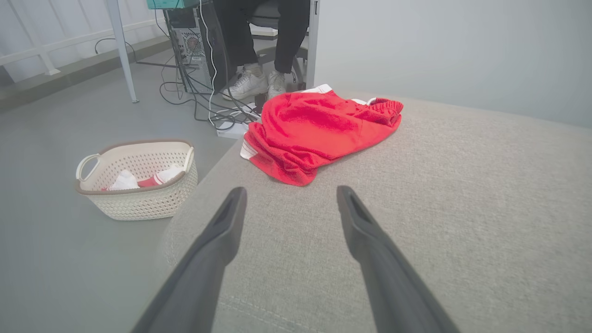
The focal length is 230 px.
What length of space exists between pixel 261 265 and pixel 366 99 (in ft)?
1.271

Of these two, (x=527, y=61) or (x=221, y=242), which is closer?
(x=221, y=242)

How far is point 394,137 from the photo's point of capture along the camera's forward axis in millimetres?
344

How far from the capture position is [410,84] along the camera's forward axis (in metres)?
0.731

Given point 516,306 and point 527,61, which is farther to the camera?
point 527,61

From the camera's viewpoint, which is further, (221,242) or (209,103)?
(209,103)

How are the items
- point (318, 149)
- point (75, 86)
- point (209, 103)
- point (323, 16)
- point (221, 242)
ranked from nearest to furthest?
point (221, 242), point (318, 149), point (323, 16), point (209, 103), point (75, 86)

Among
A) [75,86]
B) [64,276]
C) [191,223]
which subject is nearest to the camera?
[191,223]

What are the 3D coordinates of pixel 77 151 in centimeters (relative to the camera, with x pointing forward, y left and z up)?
(94.3, 92.5, 4.0)

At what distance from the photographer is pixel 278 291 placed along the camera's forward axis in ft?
0.652

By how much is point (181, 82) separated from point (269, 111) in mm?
1364

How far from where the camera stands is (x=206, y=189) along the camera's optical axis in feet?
0.955

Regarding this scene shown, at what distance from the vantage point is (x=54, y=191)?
76.9 centimetres

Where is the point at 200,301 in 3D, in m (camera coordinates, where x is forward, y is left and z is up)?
(0.062, 0.026, -0.038)

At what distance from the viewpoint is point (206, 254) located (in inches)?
2.85

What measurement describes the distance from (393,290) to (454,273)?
19.4 centimetres

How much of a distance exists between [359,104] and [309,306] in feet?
0.939

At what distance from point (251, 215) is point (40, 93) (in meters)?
1.709

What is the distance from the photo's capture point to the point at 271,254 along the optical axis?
22.1 cm

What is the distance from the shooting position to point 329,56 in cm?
77.0

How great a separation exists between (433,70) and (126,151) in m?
0.993

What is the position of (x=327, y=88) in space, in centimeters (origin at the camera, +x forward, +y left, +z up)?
(39.9, -5.7, 12.7)

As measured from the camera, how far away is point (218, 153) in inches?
36.21
